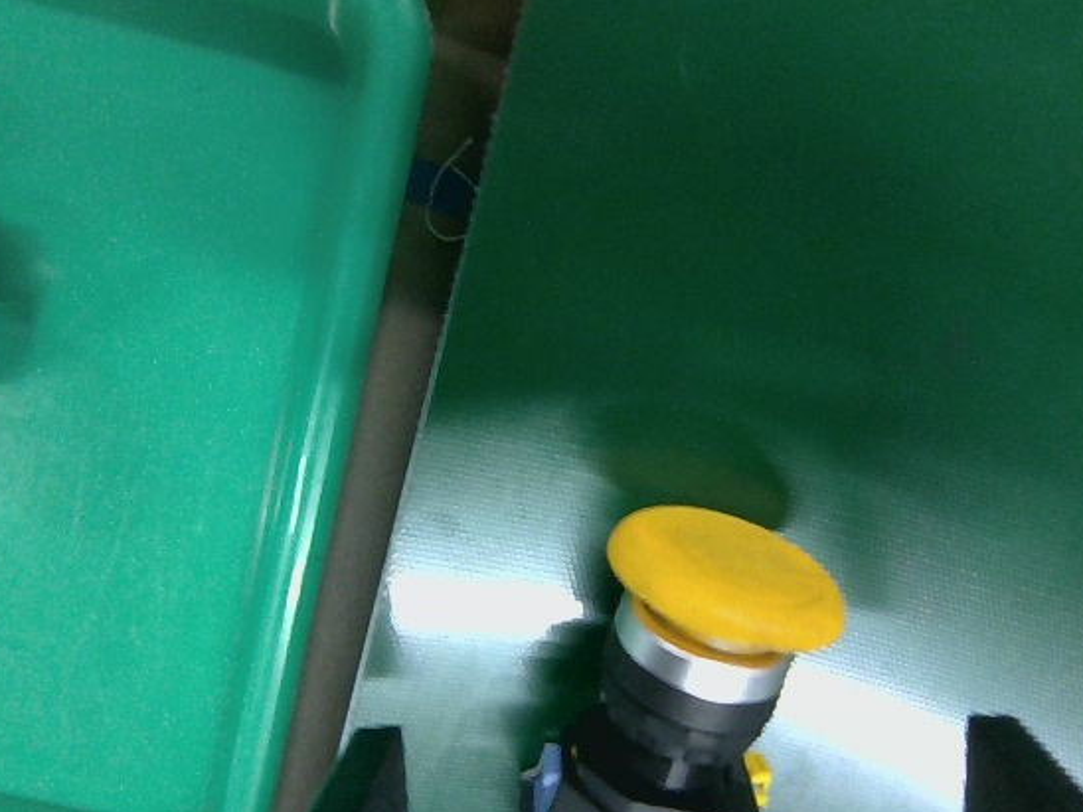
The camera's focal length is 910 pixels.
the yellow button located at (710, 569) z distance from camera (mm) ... 143
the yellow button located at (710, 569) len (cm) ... 4.0
